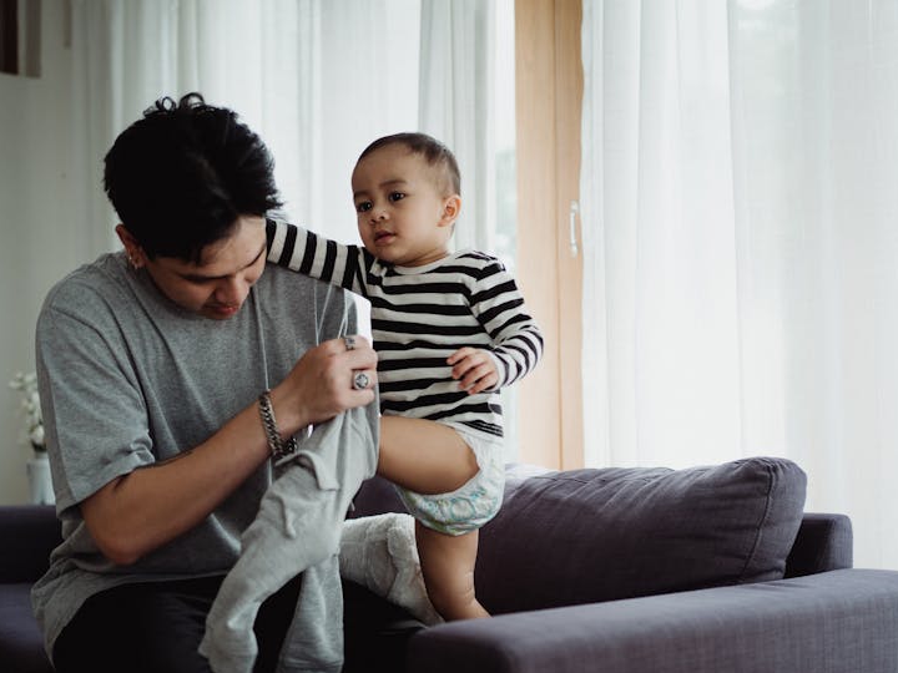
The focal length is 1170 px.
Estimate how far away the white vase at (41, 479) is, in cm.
421.5
